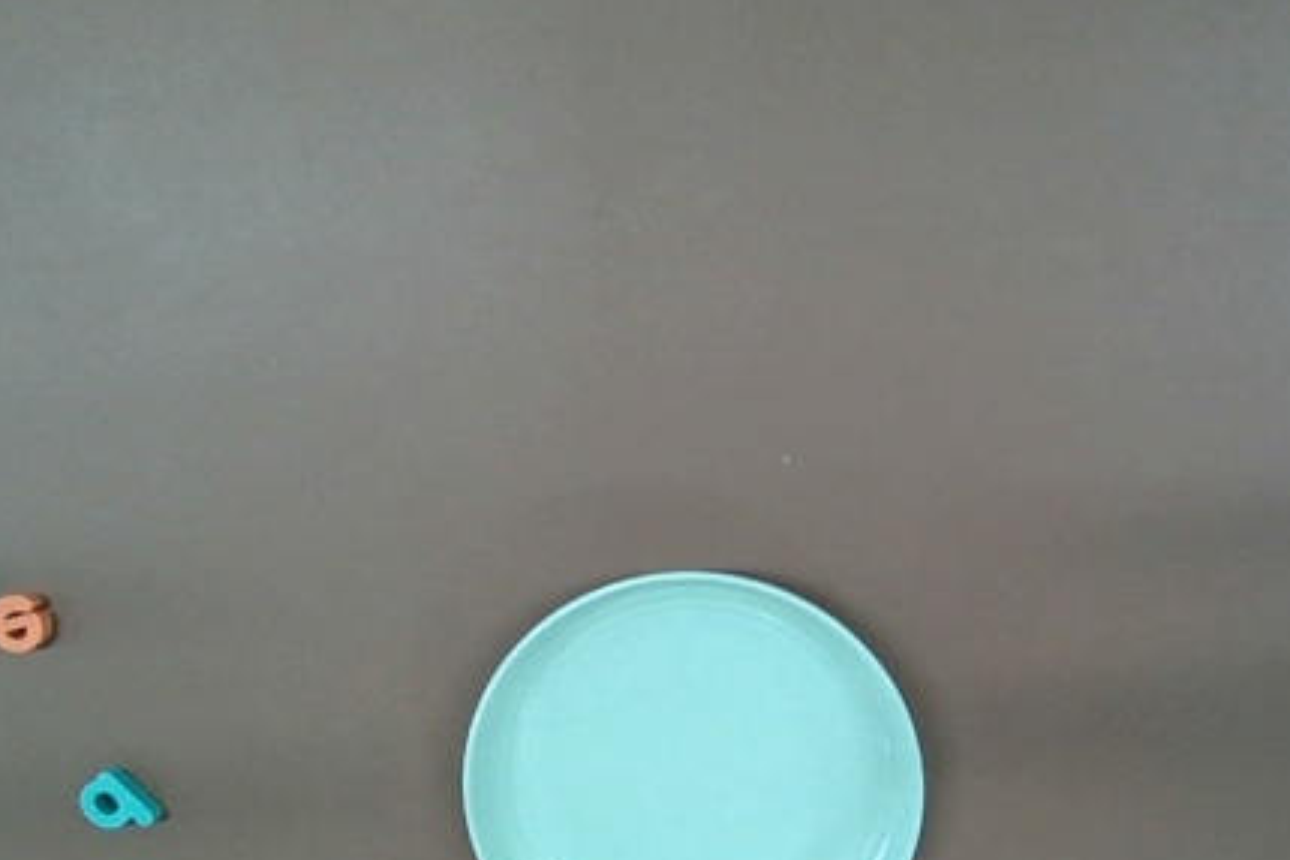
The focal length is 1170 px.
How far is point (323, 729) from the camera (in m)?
0.525
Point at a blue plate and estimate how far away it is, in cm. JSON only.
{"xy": [693, 771], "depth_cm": 52.0}
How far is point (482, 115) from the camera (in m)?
0.465
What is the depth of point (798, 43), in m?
0.457
